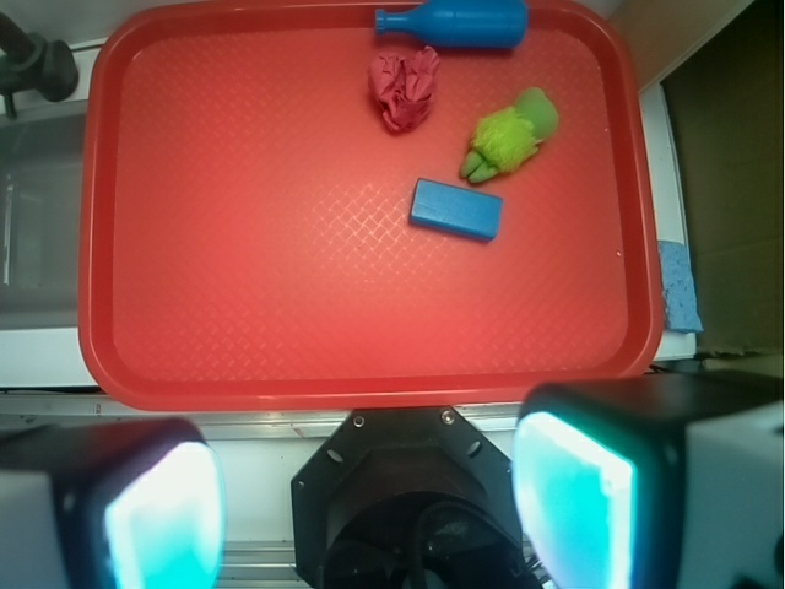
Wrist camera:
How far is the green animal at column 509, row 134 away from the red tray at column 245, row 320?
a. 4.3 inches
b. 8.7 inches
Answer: b
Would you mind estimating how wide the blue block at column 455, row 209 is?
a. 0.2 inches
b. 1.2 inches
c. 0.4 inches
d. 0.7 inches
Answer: b
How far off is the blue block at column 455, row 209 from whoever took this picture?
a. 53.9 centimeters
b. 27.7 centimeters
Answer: b
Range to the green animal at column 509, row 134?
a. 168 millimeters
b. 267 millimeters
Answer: b
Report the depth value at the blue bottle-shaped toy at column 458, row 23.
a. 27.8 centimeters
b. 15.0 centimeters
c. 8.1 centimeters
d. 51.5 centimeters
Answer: a
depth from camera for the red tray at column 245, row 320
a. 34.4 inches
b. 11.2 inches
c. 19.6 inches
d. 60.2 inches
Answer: b
